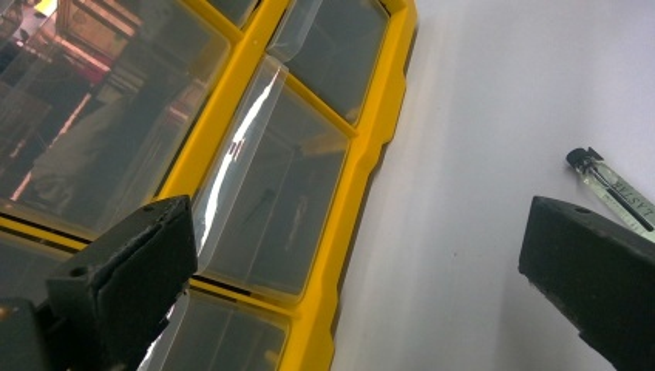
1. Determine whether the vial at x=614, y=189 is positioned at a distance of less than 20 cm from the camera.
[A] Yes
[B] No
A
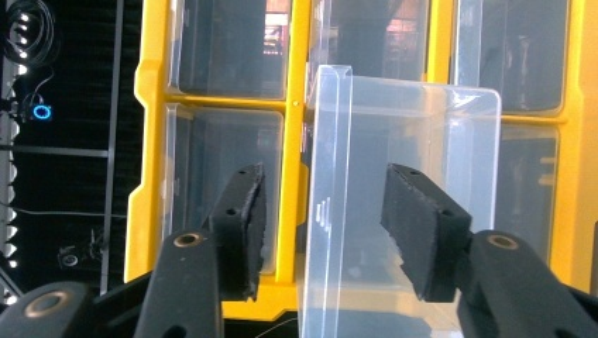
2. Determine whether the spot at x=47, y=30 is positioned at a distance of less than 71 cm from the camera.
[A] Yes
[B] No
B
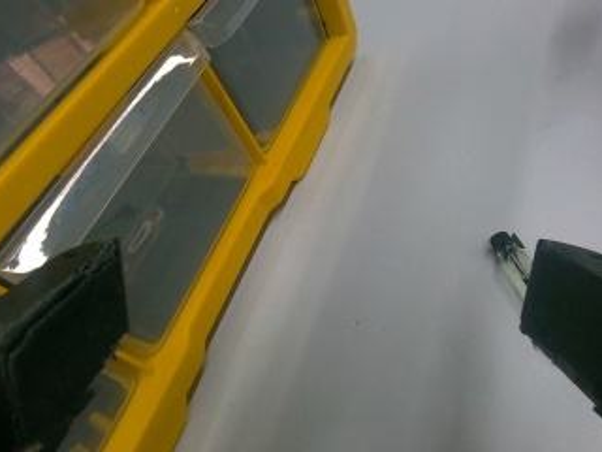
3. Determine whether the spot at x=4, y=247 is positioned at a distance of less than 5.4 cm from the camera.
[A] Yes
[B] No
B
